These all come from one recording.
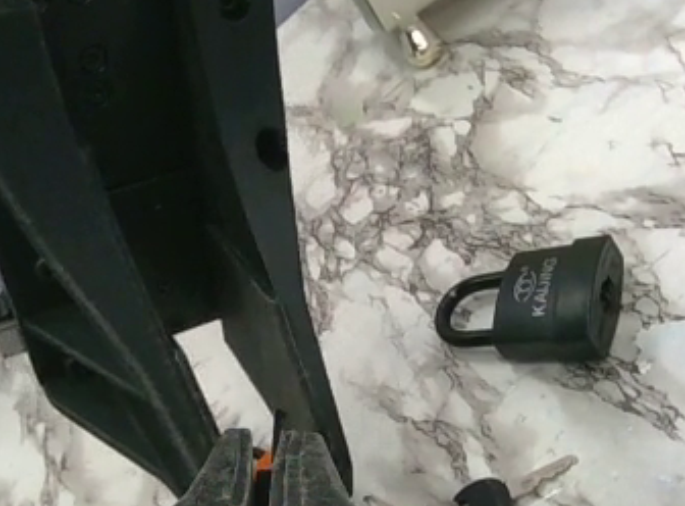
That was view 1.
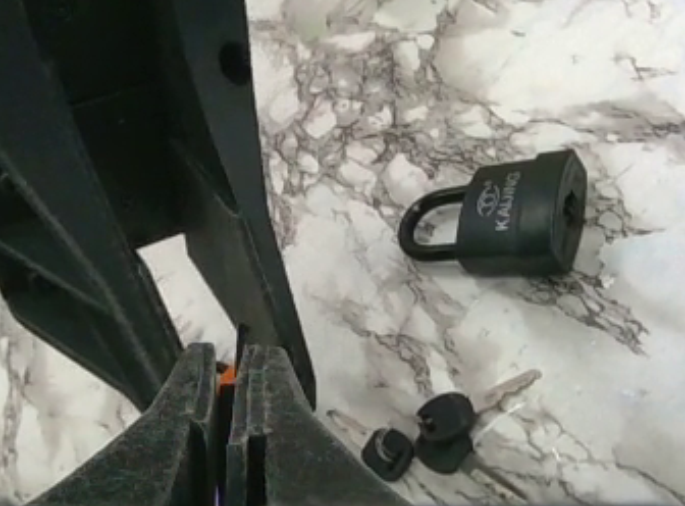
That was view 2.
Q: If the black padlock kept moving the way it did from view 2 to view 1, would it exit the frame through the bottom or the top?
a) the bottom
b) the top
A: a
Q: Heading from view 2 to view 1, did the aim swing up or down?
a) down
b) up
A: b
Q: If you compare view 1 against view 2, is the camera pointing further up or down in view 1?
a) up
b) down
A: a
